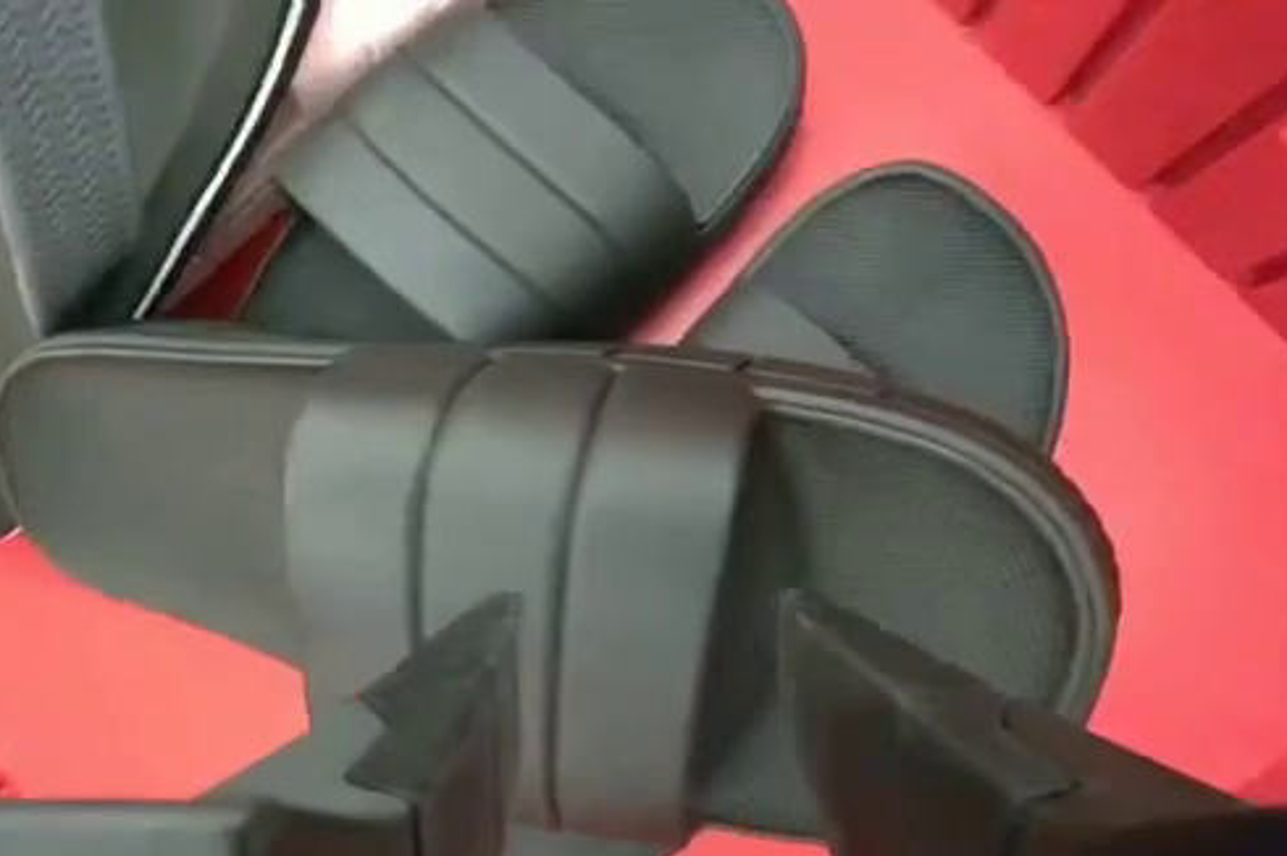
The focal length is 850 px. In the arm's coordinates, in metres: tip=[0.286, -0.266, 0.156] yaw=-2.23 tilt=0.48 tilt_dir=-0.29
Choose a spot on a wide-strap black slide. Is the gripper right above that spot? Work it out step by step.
Wide-strap black slide: pixel (542, 500)
Going straight down, the gripper lands at: (661, 612)
Gap right in the picture ≈ -0.018 m
Gap up in the picture ≈ 0.017 m
Picture right, in the arm's axes = (cos(yaw), sin(yaw)) = (cos(-2.23), sin(-2.23)) = (-0.612, -0.790)
Picture up, in the arm's axes = (-sin(yaw), cos(yaw)) = (0.790, -0.612)
Move = gap right * picture right + gap up * picture up = -0.018 * (-0.612, -0.790) + 0.017 * (0.790, -0.612) = (0.024, 0.004) m
Target = tip + move = (0.286, -0.266) + (0.024, 0.004) = (0.310, -0.262) m
Distance to move = sqrt(0.024^2 + 0.004^2) = 0.024 m
Lined up (within 0.02 m)? 0.024 >= 0.02, so no
